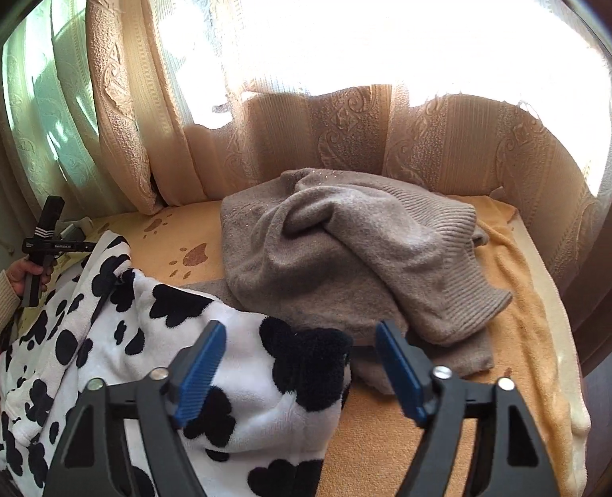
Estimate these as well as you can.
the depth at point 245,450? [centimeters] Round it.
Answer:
11 cm
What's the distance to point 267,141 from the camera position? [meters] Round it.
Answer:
0.33 m
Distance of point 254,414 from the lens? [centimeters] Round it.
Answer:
11 cm
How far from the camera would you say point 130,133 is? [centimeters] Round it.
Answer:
26 cm
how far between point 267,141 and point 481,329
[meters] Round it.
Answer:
0.35 m
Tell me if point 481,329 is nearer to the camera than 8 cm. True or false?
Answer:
False
